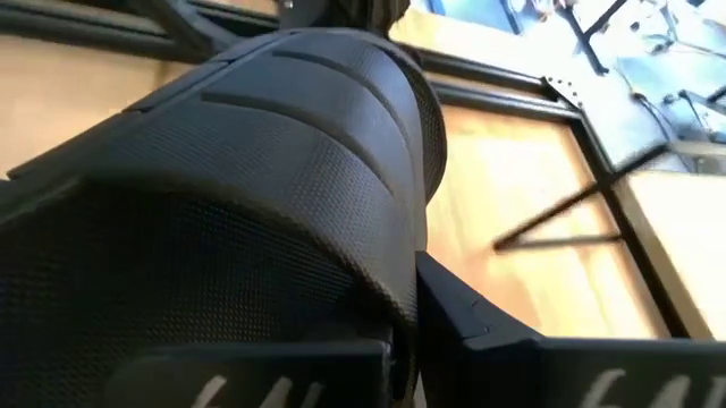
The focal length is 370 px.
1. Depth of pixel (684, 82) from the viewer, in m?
About 2.98 meters from the camera.
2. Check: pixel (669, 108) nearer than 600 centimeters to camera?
Yes.
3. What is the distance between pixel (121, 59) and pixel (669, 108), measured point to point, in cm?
Just about 347 centimeters.
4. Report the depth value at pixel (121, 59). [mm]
321 millimeters or so.
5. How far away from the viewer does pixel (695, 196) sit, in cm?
28 centimeters.
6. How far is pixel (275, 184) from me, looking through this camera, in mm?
Depth: 63 millimeters.
